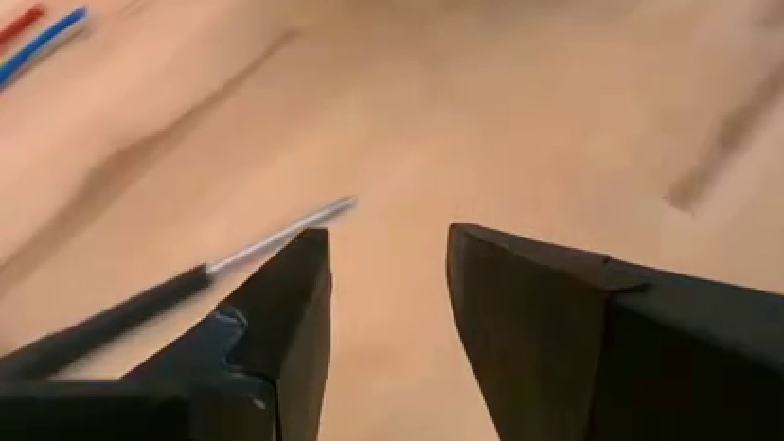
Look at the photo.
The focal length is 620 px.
Imagine showing someone this image flipped left-to-right; which object would they see farther left, the silver shaft near (341, 203) or the screwdriver near (52, 352)?
Answer:
The silver shaft
If you pan a magnifier downward starting at the photo's top edge, which of the screwdriver near (52, 352) or the silver shaft near (341, 203) does it pass over first?
Answer:
The silver shaft
Suppose a calibration error shifted a marker from the silver shaft near (341, 203) to the screwdriver near (52, 352). In which direction is the shift, left or right?
Answer:
Left
